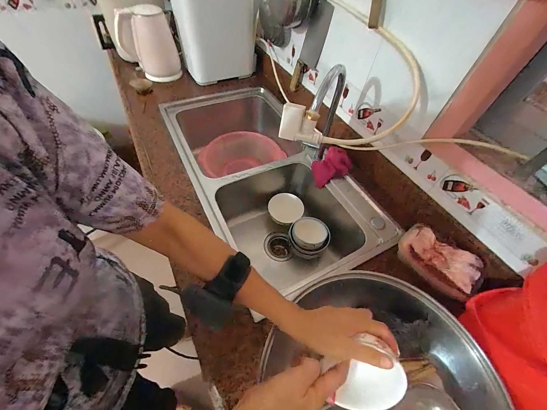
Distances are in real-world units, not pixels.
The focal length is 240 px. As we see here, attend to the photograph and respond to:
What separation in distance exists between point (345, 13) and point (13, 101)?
0.715 m

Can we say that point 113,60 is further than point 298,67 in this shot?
Yes

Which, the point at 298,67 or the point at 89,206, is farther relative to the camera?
the point at 298,67

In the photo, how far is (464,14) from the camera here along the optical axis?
2.523 ft

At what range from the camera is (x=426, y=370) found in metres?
0.394

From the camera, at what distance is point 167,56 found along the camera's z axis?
877mm

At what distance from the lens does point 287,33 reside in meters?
0.784

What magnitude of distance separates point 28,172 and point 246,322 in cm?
39.0

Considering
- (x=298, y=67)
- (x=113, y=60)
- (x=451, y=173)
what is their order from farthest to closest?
(x=113, y=60) → (x=298, y=67) → (x=451, y=173)

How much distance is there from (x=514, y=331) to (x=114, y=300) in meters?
0.600

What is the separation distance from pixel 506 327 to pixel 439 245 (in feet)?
0.556

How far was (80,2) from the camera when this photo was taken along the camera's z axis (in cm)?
97.4

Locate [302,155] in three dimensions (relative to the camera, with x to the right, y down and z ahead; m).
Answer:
(0.092, -0.158, 0.754)

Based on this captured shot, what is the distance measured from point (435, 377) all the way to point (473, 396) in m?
0.048

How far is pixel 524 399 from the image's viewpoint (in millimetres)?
342

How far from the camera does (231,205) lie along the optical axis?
0.757 m

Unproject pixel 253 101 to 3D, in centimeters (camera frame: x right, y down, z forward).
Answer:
(-7.7, -40.9, 92.9)

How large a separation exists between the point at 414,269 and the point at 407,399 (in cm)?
24.2

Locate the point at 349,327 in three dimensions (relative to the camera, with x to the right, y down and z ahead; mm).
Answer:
(101, 161, 310)

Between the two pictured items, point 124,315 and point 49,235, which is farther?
point 124,315

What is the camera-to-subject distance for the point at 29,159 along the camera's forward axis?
6.56 inches

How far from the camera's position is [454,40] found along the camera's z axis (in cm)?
90.5

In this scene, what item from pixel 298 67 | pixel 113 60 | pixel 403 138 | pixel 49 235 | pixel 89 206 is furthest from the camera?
pixel 113 60
